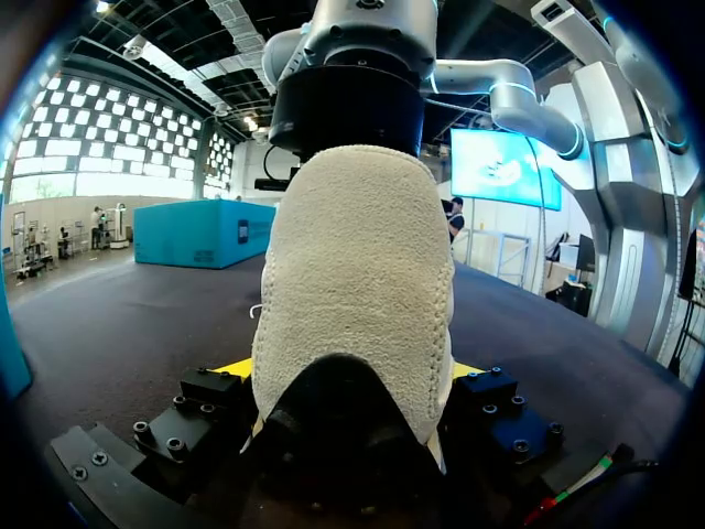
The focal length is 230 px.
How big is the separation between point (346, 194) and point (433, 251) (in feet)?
0.113

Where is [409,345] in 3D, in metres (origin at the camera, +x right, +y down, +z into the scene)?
(0.017, 0.022, 0.065)

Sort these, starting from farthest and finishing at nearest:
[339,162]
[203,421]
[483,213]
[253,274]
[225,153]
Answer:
[225,153] > [483,213] > [253,274] > [339,162] > [203,421]

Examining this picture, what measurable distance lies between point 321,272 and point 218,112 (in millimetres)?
7186

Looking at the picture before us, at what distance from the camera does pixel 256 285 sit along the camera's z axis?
330mm

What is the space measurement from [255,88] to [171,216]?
19.017ft

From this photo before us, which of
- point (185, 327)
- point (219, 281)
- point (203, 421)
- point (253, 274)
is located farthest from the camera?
point (253, 274)

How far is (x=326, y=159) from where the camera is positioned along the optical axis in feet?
0.258

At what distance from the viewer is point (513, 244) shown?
277.7cm

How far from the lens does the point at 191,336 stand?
16.5 centimetres

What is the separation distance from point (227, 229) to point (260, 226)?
188 millimetres

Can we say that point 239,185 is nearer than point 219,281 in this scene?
No

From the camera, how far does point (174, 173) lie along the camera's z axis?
14.713ft

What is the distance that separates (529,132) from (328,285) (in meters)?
0.614

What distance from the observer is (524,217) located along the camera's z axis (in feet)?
8.442

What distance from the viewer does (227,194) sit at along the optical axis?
6430mm

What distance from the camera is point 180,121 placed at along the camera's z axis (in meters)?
4.045

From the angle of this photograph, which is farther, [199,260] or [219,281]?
[199,260]

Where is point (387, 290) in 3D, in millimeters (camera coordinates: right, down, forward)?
(11, 6, 68)

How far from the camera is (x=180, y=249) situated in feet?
1.313

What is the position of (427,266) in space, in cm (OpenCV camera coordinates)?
(2.5, -0.1, 7.2)

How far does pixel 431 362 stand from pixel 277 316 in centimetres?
5.0
